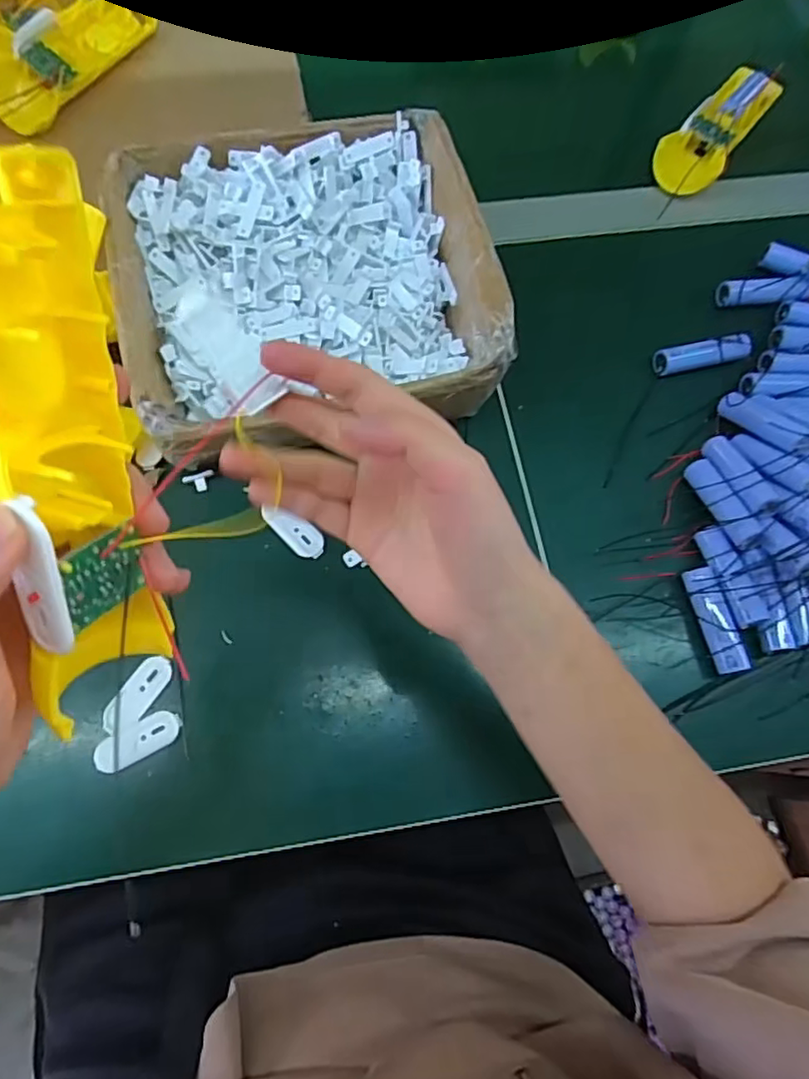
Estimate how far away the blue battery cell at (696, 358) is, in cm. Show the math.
Endpoints: (651, 365), (752, 345)
Real size ≈ 7.4 cm
Apparent size = sqrt((752 - 651)^2 + (365 - 345)^2) = 103 px
Focal length ≈ 630 px
Depth = focal length * real size / apparent size = 630 * 7.4 / 103 = 45.3 cm
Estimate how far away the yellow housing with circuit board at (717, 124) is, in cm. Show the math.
Endpoints: (657, 186), (776, 79)
Real size ≈ 13.0 cm
Apparent size = sqrt((776 - 657)^2 + (186 - 79)^2) = 160 px
Depth = focal length * real size / apparent size = 630 * 13.0 / 160 = 51.2 cm
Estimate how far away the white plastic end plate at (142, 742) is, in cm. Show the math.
Endpoints: (94, 764), (180, 719)
Real size ≈ 5.6 cm
Apparent size = sqrt((180 - 94)^2 + (764 - 719)^2) = 97 px
Depth = focal length * real size / apparent size = 630 * 5.6 / 97 = 36.4 cm
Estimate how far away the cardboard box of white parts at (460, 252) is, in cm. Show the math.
Endpoints: (114, 317), (501, 262)
Real size ≈ 25.9 cm
Apparent size = sqrt((501 - 114)^2 + (317 - 262)^2) = 391 px
Depth = focal length * real size / apparent size = 630 * 25.9 / 391 = 41.7 cm
